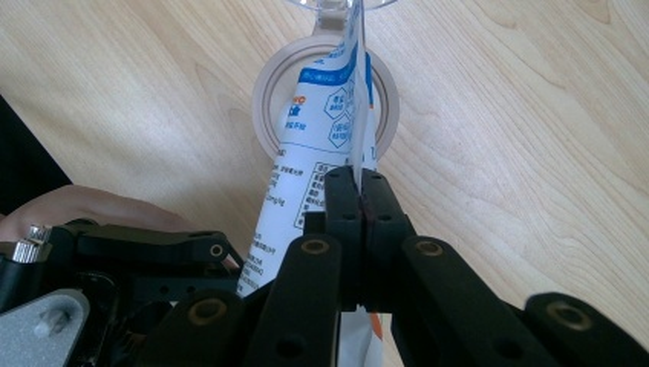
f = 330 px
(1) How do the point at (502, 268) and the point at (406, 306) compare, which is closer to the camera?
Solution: the point at (406, 306)
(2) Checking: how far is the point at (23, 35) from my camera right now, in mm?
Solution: 267 mm
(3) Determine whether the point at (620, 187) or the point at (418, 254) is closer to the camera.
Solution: the point at (418, 254)
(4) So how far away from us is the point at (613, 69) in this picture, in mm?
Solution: 270 mm
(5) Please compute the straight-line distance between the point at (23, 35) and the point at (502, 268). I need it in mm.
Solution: 433 mm
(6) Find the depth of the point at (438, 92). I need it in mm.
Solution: 269 mm
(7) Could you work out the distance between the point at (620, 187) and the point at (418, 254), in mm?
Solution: 301 mm
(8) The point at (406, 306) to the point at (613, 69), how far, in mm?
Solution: 318 mm
